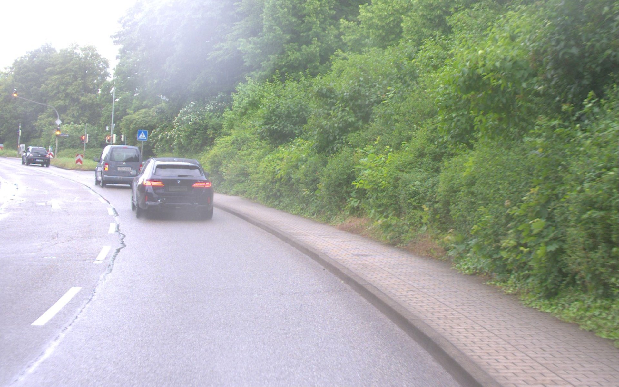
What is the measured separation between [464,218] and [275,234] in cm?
717

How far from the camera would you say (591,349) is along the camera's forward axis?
8941 mm

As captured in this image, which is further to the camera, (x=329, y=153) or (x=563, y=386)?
(x=329, y=153)

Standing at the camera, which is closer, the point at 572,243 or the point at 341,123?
the point at 572,243

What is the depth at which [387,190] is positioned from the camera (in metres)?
21.7

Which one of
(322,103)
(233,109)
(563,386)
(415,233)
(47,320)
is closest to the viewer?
(563,386)

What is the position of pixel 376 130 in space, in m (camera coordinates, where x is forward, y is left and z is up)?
(26.38, -1.65, 1.40)

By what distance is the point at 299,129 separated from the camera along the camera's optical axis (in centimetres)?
3344

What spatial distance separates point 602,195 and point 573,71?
2.25m

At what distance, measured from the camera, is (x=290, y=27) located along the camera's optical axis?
49564 millimetres

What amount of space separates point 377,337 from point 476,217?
559 cm

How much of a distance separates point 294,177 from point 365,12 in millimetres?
21037

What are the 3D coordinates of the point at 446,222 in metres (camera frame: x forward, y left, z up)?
(17.84, -2.24, -0.53)

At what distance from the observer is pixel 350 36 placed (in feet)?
165

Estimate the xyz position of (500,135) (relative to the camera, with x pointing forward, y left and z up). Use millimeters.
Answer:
(15476, -2710, 755)

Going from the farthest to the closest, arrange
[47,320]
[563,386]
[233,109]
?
1. [233,109]
2. [47,320]
3. [563,386]

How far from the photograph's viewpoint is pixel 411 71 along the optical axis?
24.0 metres

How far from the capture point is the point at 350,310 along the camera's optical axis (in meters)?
11.9

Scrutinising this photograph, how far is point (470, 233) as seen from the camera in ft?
55.3

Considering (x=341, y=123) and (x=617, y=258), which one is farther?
(x=341, y=123)

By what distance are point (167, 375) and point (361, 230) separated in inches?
572

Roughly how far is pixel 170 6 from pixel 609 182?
49923mm

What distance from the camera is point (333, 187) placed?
1036 inches
